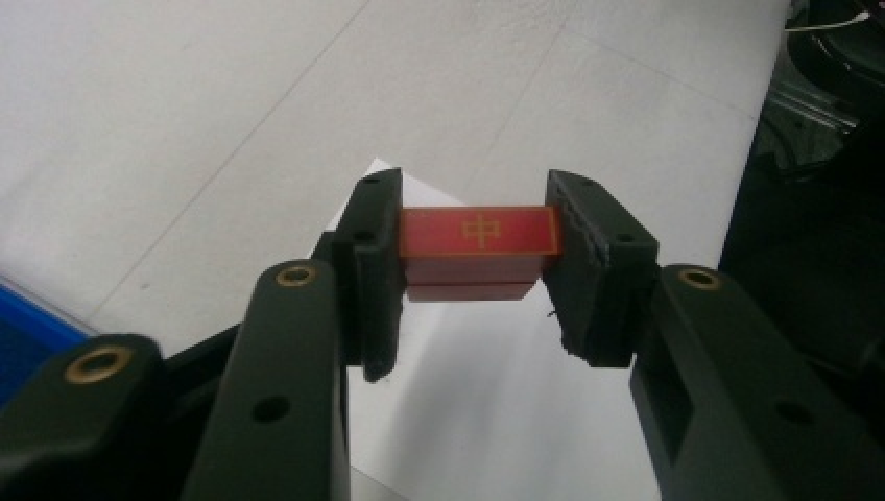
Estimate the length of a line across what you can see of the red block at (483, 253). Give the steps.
Actual size ~ 3.2 cm
Endpoints: (401, 253), (560, 253)
Apparent size = 560 - 401 = 159 px
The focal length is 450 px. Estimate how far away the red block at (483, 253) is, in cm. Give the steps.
Depth = focal length * actual size / apparent size = 450 * 3.2 / 159 = 9.1 cm
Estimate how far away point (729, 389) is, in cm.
5.5
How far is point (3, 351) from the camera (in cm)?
13.8
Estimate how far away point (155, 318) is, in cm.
15.9
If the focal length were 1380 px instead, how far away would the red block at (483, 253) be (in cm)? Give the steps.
Depth = focal length * actual size / apparent size = 1380 * 3.2 / 159 = 27.8 cm
